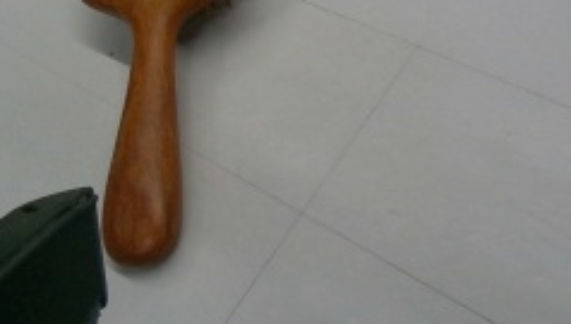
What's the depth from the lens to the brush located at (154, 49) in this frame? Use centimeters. roughly 21.8 centimeters
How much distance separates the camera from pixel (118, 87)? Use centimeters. roughly 24.9 centimeters
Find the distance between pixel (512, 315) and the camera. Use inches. roughly 6.8 inches
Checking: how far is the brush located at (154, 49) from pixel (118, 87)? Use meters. roughly 0.041 meters
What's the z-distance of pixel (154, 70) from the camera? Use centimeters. roughly 21.5 centimeters
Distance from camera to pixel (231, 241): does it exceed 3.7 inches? yep
